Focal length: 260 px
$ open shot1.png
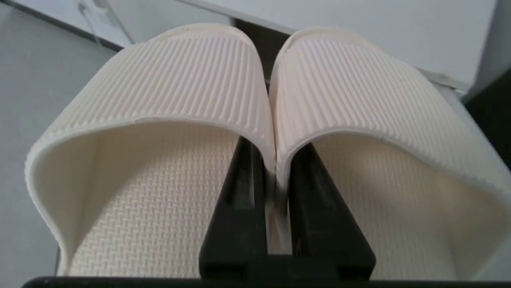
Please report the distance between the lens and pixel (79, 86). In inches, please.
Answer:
I'd say 51.7 inches.
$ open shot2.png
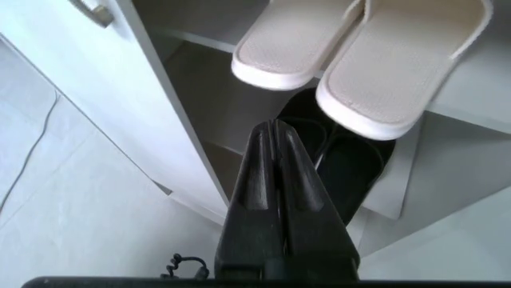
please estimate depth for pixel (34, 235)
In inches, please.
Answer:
The depth is 30.7 inches.
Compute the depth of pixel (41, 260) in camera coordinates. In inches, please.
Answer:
Maybe 29.0 inches.
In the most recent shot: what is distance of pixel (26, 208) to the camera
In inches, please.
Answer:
That's 32.5 inches.
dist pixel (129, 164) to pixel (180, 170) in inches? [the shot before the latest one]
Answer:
1.8 inches
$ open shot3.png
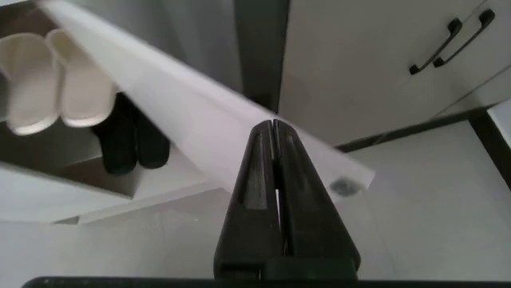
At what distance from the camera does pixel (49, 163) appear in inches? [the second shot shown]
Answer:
Roughly 36.0 inches from the viewpoint.
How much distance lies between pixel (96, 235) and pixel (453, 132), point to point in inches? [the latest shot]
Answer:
The distance is about 57.8 inches.
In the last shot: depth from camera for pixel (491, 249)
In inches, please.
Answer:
About 37.9 inches.
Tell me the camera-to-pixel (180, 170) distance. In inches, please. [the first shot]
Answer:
Roughly 9.1 inches from the viewpoint.
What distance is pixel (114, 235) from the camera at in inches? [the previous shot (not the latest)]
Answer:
Somewhere near 28.8 inches.
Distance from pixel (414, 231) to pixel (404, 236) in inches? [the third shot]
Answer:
About 1.7 inches apart.
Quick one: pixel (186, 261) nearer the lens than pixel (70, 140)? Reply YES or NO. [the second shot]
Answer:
YES
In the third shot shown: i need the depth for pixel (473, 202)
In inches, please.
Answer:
Pixel (473, 202) sits about 39.6 inches away.
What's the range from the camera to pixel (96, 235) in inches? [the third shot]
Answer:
It's 38.1 inches away.
